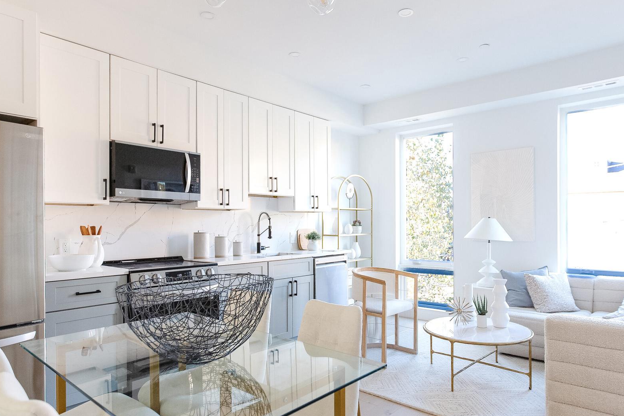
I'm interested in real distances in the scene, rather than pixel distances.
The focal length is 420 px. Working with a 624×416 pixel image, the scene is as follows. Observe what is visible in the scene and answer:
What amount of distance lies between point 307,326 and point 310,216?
3.14 m

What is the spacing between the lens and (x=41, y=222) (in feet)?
7.95

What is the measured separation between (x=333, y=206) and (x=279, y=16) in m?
2.66

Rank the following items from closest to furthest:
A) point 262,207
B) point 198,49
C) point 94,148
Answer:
point 94,148 → point 198,49 → point 262,207

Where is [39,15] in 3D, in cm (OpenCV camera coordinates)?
(-172, -121, 291)

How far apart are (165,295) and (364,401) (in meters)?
1.94

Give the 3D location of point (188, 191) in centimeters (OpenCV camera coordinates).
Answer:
(-100, -13, 356)

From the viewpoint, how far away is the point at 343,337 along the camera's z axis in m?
1.88

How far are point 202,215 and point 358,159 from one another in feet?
8.82

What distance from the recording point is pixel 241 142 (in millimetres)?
4055

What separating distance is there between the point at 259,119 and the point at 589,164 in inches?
134

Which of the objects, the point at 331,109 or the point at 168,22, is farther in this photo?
the point at 331,109

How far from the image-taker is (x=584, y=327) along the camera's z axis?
204cm

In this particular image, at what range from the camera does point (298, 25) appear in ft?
11.2

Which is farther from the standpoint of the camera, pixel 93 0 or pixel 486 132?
pixel 486 132

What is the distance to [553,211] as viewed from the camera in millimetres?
4226

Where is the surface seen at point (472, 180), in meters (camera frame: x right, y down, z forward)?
(1.88, -0.32, 4.83)

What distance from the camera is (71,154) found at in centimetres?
300

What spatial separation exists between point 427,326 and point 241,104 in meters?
2.61

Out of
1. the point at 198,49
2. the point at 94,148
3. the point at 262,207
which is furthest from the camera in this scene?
the point at 262,207

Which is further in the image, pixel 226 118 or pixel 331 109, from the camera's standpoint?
pixel 331 109

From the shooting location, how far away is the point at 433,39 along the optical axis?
3.58 m

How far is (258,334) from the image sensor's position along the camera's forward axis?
2081 mm
